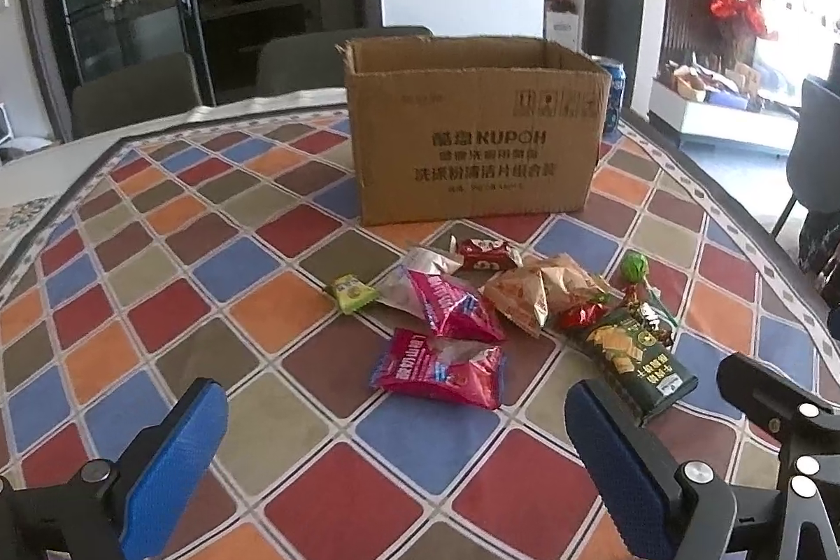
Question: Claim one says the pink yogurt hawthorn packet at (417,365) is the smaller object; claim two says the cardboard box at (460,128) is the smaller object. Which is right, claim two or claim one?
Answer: claim one

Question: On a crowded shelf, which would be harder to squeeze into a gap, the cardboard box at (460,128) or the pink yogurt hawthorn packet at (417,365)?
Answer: the cardboard box

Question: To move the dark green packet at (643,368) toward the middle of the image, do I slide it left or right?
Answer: left

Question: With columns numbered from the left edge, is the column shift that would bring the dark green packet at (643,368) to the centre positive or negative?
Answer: negative

